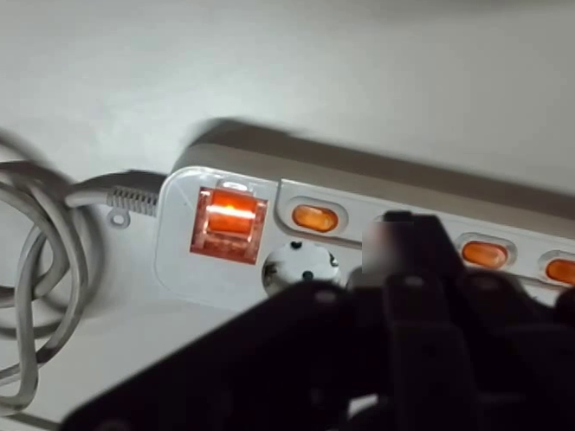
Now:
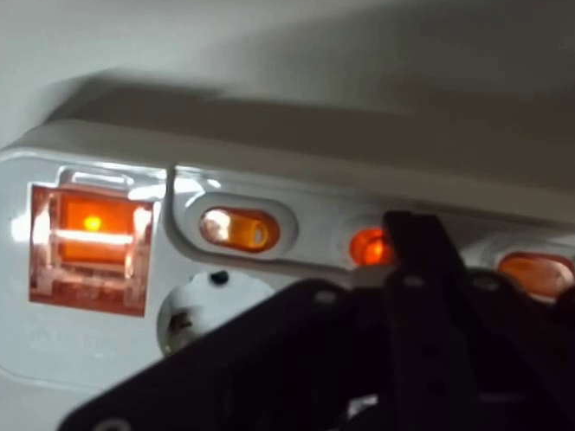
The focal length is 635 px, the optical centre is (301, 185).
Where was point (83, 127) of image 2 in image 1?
[224, 151]
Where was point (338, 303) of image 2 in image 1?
on the gripper
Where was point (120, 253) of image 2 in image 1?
[246, 227]
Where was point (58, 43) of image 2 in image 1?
[211, 101]
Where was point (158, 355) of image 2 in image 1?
[260, 292]
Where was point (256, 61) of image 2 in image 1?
[329, 123]
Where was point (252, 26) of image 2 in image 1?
[330, 103]
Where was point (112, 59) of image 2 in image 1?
[242, 114]
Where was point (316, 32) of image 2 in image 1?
[367, 111]
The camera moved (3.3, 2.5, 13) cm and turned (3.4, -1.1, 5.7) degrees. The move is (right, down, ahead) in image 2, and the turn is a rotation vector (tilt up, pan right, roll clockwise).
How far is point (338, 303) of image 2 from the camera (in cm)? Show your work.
In image 1: it moves with the camera, so can't triangulate
Depth by eye ≈ 11.9 cm
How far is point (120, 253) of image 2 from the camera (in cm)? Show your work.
In image 1: (246, 227)
Lens distortion: small
Corrected for the turn = (246, 227) rotated by (-3.4, 1.1, -5.7) degrees = (264, 270)
Disparity in x = 264 - 120 = 144 px
Pixels from centre = 264 - 301 = -37 px
Depth = (focal length * move right - pixels from centre * move ahead) / disparity = (635 * 3.3 - (-37) * 13) / 144 = (2095.5 - (-481)) / 144 = 2576.5 / 144 = 17.9 cm
